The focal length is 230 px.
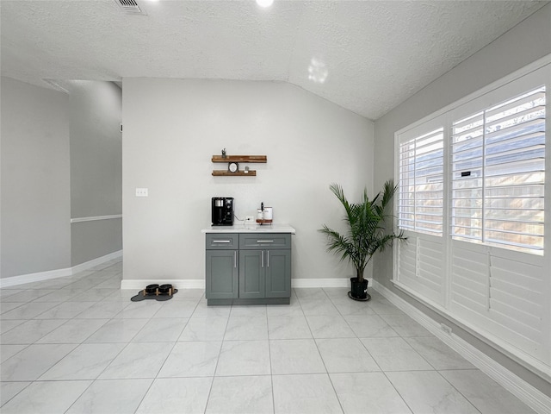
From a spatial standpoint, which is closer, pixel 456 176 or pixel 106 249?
pixel 456 176

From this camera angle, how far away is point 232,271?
8.95 ft

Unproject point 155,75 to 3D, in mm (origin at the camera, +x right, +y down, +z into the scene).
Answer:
(-1653, -1807, 3180)

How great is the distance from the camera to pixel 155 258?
3266 mm

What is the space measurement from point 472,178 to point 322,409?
195cm

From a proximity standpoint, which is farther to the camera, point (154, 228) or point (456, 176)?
point (154, 228)

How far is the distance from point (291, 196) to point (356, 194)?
0.97 meters

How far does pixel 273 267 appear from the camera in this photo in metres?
2.75

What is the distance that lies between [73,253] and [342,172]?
4.58m

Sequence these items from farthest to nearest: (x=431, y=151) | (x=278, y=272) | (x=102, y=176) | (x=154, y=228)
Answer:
(x=102, y=176)
(x=154, y=228)
(x=278, y=272)
(x=431, y=151)

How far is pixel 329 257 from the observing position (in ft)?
11.1

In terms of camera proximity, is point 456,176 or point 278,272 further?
point 278,272

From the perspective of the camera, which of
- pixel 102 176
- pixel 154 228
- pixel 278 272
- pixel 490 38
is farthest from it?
pixel 102 176

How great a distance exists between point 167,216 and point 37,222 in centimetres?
219

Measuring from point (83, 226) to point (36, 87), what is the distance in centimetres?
226

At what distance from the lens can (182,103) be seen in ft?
10.7

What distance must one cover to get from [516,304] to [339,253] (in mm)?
2006

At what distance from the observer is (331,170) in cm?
337

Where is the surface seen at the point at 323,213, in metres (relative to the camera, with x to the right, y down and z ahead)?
(0.70, 0.09, 3.37)

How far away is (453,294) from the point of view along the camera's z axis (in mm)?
1991

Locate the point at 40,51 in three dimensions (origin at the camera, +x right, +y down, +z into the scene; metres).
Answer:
(-2.78, -1.84, 2.73)

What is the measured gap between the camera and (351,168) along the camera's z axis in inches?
134

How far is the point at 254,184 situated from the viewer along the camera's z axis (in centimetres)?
332
